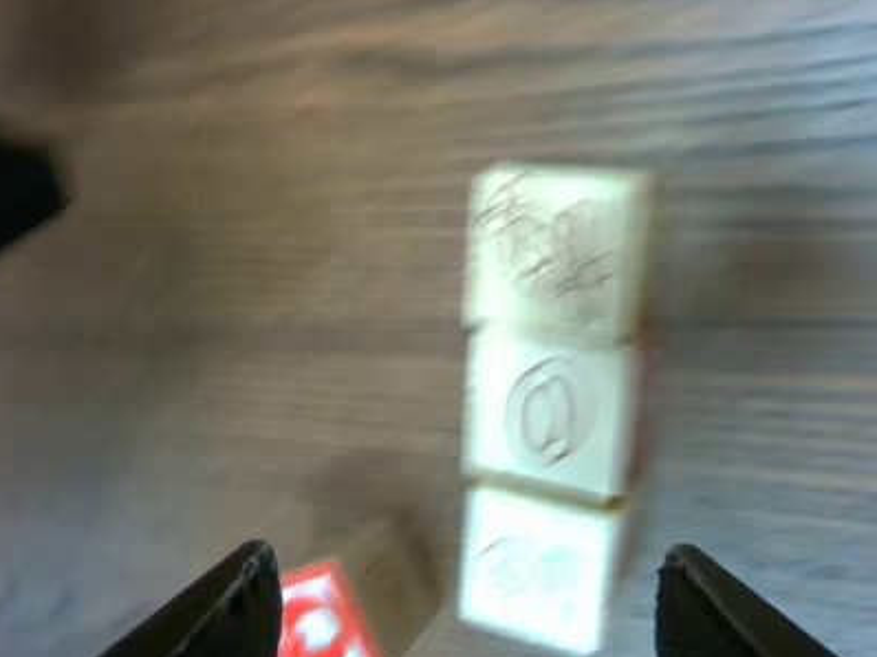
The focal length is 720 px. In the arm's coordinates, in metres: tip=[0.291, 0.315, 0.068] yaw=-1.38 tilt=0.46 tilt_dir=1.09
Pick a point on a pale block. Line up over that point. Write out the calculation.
Pale block: at (551, 393)
Where the gripper would land: (551, 473)
Error right in the picture ≈ 0.000 m
Error up in the picture ≈ 0.015 m
Picture right, in the arm's axes = (cos(yaw), sin(yaw)) = (cos(-1.38), sin(-1.38)) = (0.190, -0.982)
Picture up, in the arm's axes = (-sin(yaw), cos(yaw)) = (0.982, 0.190)
Move = error right · picture right + error up · picture up = 0.000 · (0.190, -0.982) + 0.015 · (0.982, 0.190) = (0.015, 0.003) m
New position = tip + move = (0.291, 0.315) + (0.015, 0.003) = (0.306, 0.318) m
Distance to move = √(0.015² + 0.003²) = 0.015 m
Lined up before the move (within 0.02 m)? 0.015 < 0.02, so yes
